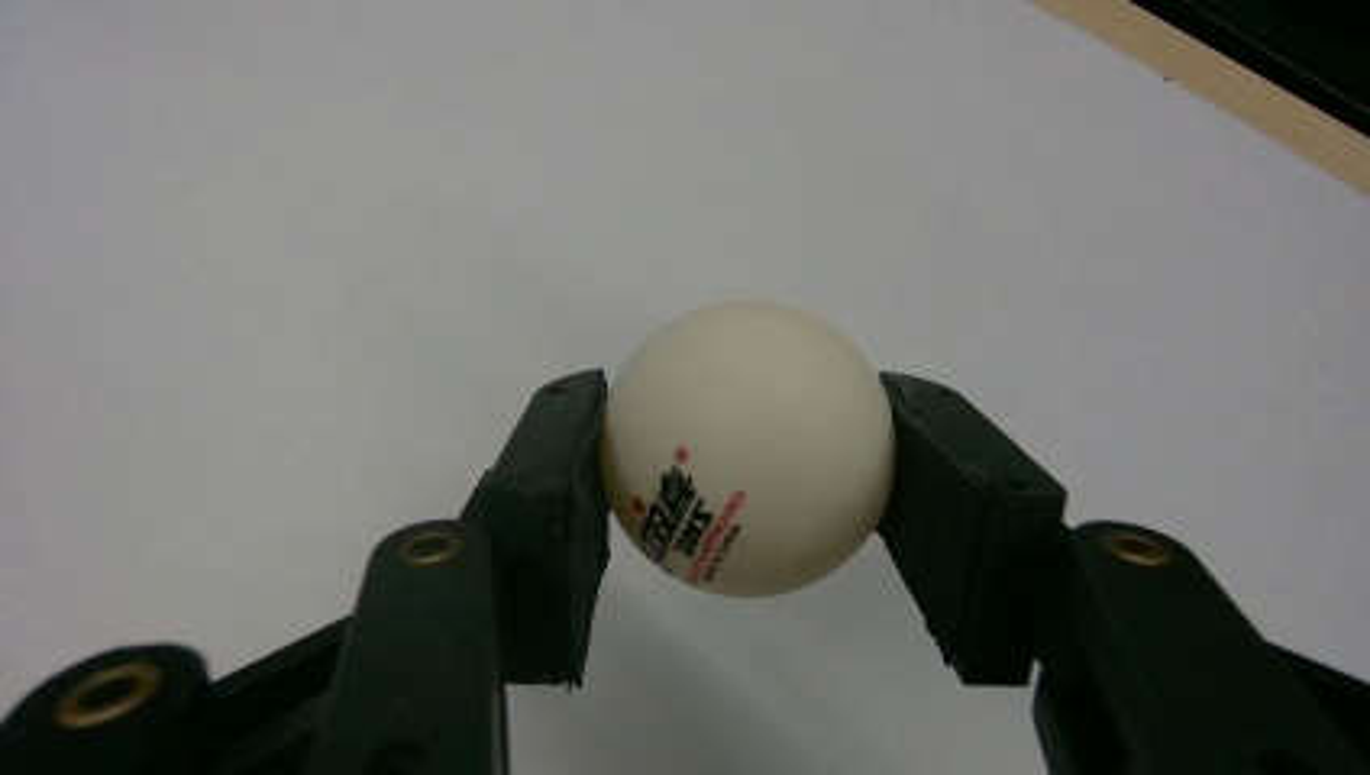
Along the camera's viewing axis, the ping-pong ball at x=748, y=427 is 7.3 cm out.
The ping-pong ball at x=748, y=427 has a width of 3.4 cm.
